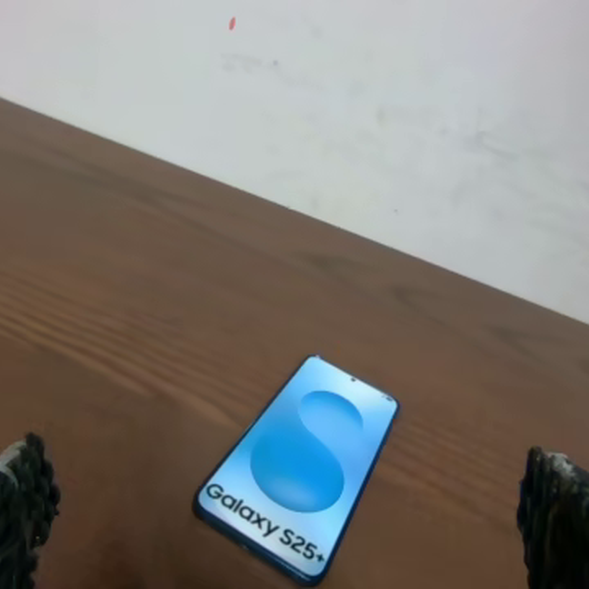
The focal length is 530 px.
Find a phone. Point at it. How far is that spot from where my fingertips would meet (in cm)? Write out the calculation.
Where the fingertips would meet: pixel (286, 483), depth: about 9.5 cm
Phone: pixel (278, 496), depth: about 28.1 cm
Ahead = object depth - fingertip depth = 28.1 - 9.5 = 18.6 cm
Right of the fingertips: about -0.6 cm
Down from the fingertips: about 7.3 cm
Straight-line distance = sqrt(ahead^2 + right^2 + down^2) = sqrt(18.6^2 + (-0.6)^2 + 7.3^2) = 20.0 cm
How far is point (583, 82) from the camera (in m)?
0.501
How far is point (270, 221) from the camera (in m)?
0.574
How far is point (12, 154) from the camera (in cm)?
52.0
